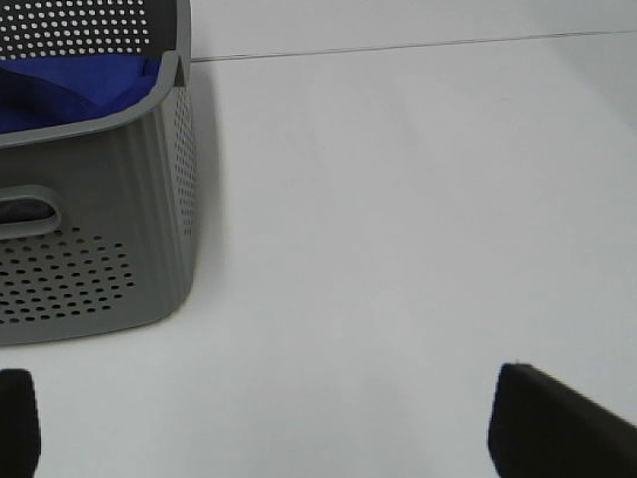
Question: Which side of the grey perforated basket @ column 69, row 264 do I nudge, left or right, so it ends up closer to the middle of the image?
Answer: Left

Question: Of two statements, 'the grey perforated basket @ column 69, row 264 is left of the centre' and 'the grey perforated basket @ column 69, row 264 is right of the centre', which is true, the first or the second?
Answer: The first

